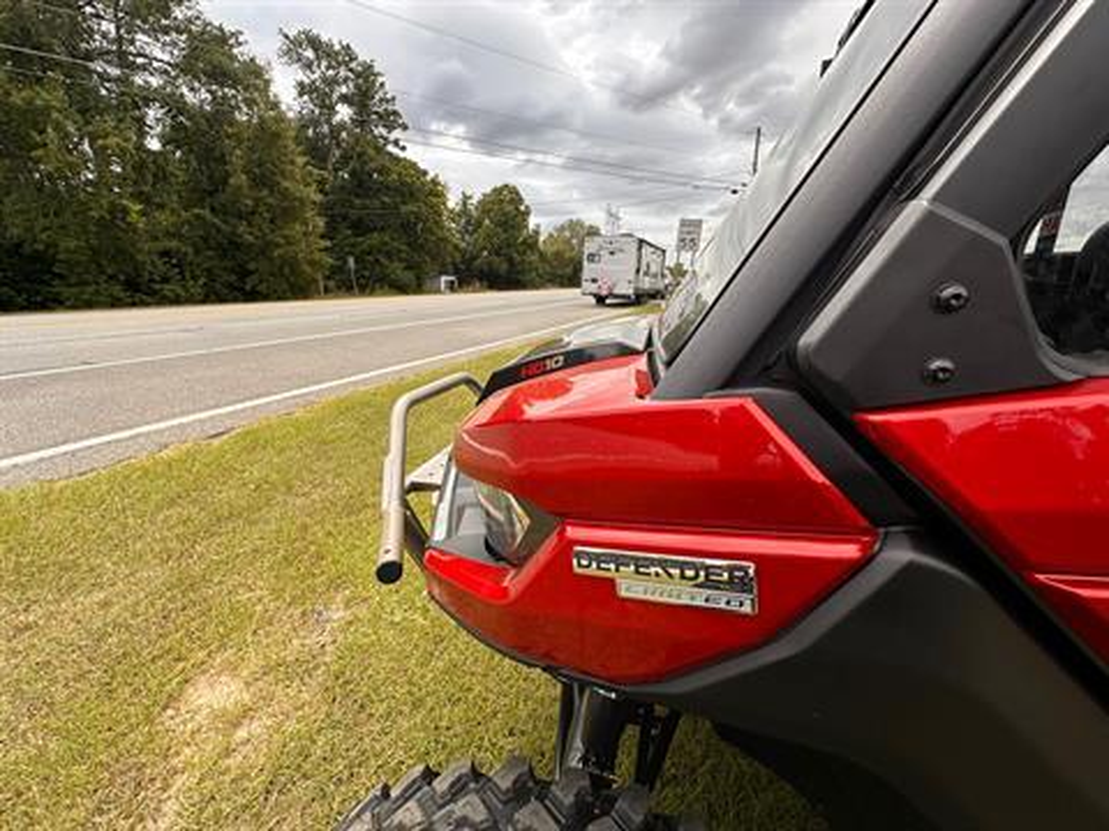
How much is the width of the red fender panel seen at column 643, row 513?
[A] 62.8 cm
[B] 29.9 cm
[A]
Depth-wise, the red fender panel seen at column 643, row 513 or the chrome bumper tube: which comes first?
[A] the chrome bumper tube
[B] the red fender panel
[B]
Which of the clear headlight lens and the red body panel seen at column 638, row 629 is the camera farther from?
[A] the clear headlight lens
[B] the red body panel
[A]
